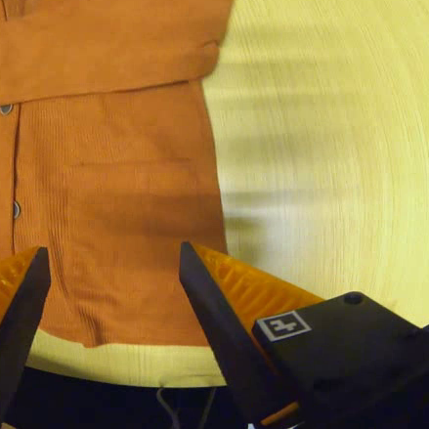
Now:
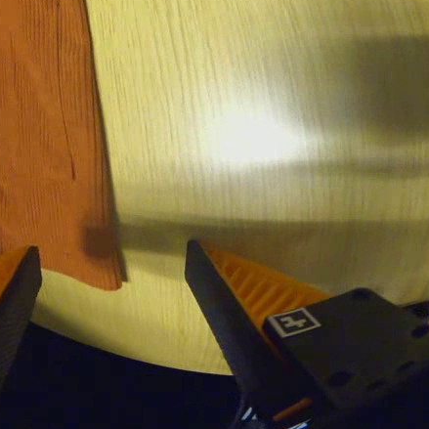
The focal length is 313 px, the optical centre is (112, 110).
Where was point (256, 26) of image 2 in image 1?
[328, 212]
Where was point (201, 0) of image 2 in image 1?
[302, 194]
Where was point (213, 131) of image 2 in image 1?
[298, 265]
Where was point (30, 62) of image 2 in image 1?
[168, 218]
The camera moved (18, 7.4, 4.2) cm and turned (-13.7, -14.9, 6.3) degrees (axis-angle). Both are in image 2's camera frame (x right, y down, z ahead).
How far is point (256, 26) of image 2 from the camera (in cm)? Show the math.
Same point in image 1: (328, 212)
Lens distortion: too large to triangulate
Depth by eye ≈ 12.9 cm
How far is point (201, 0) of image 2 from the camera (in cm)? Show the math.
Same point in image 1: (302, 194)
Lens distortion: too large to triangulate
Depth by eye ≈ 14.4 cm
